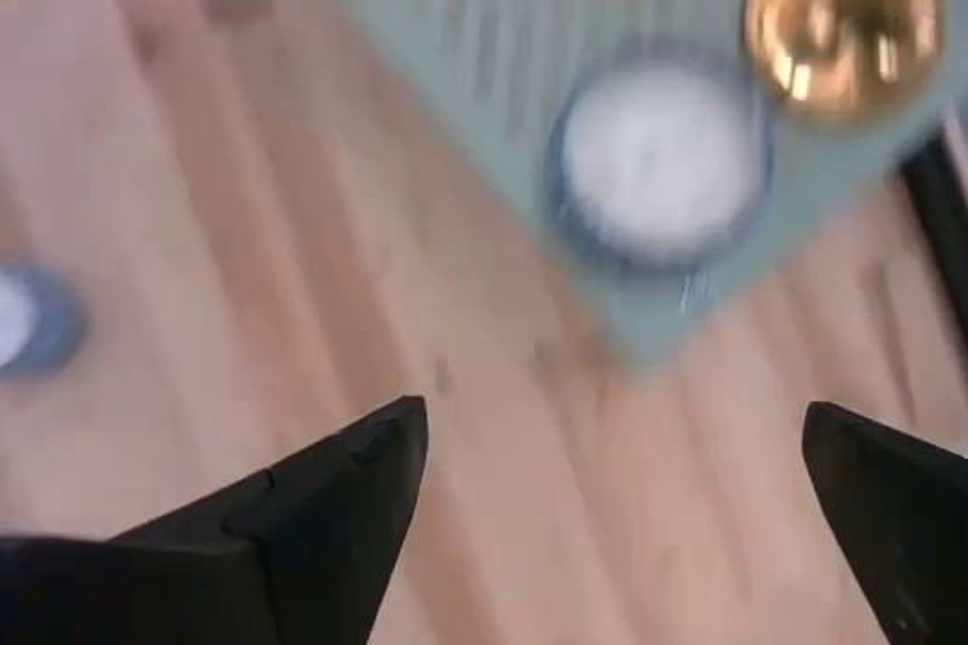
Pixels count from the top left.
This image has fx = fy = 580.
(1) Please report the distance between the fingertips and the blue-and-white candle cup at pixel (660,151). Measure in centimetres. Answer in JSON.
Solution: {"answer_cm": 7.9}
